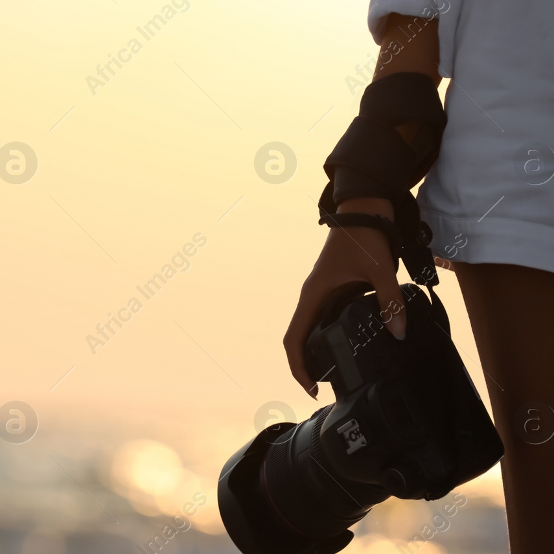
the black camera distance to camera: 0.81 meters.
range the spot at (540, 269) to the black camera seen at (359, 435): 0.16 meters.
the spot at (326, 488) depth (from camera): 0.86 meters.
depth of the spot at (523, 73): 0.79 meters.
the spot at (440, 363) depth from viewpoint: 0.80 meters.
